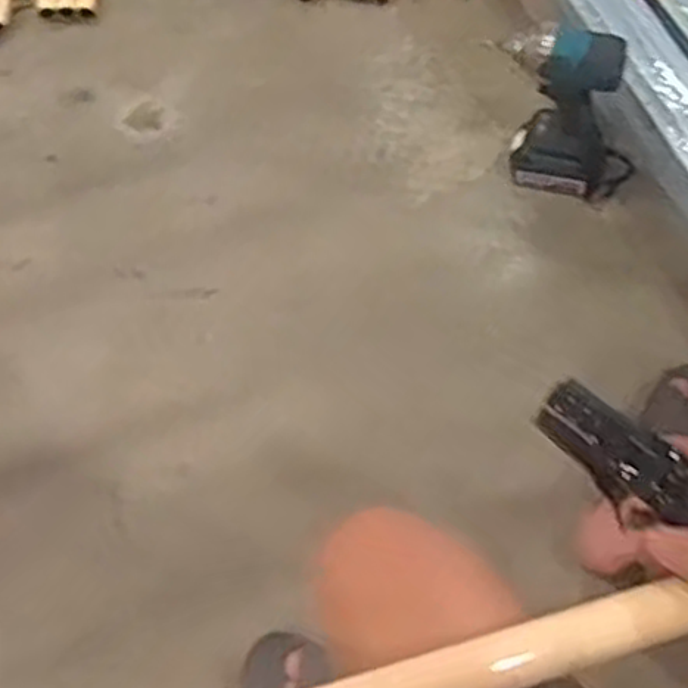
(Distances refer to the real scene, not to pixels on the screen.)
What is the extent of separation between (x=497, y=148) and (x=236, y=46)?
0.42 meters

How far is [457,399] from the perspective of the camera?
1.12m

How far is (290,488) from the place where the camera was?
1.08 metres

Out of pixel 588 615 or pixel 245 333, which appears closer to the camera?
pixel 588 615

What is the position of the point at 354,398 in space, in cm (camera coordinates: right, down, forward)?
(1.6, 5.6, 112.5)

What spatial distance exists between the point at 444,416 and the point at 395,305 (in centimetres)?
14.1

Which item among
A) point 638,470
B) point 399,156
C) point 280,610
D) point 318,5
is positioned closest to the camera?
point 638,470

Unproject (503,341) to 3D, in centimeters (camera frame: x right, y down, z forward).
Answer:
(18.4, -0.4, 112.7)

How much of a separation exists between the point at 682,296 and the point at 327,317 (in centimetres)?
41.4

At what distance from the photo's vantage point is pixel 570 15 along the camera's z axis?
1.19m

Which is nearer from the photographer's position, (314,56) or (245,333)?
(245,333)

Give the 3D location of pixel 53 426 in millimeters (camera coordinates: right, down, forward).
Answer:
(-314, 83, 1190)

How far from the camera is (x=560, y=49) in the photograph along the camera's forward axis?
1.01 metres

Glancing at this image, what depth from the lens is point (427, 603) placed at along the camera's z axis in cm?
52.0

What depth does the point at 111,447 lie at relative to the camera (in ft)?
3.83

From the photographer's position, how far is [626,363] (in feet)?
3.57

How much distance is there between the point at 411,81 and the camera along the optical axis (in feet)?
4.36

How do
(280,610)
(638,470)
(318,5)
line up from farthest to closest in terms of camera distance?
(318,5)
(280,610)
(638,470)

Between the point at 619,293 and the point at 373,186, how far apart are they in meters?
0.34

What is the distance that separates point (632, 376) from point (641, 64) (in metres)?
0.37

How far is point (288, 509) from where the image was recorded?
106.6 cm

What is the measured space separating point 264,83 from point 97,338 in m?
0.43

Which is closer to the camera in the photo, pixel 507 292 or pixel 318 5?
pixel 507 292
